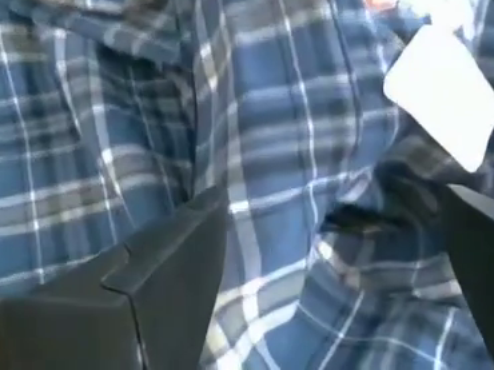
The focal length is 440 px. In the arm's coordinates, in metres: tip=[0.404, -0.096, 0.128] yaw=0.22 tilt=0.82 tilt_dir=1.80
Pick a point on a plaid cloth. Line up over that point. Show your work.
Plaid cloth: pixel (208, 100)
Spot straight below the gripper: (324, 259)
Error right in the picture ~ -0.042 m
Error up in the picture ~ 0.047 m
Picture right, in the arm's axes = (cos(yaw), sin(yaw)) = (cos(0.22), sin(0.22)) = (0.976, 0.218)
Picture up, in the arm's axes = (-sin(yaw), cos(yaw)) = (-0.218, 0.976)
Move = error right * picture right + error up * picture up = -0.042 * (0.976, 0.218) + 0.047 * (-0.218, 0.976) = (-0.051, 0.037) m
Goal = tip + move = (0.404, -0.096) + (-0.051, 0.037) = (0.353, -0.059) m
Length of the move = sqrt((-0.051)**2 + 0.037**2) = 0.063 m
Lined up before the move (within 0.02 m)? 0.063 >= 0.02, so no
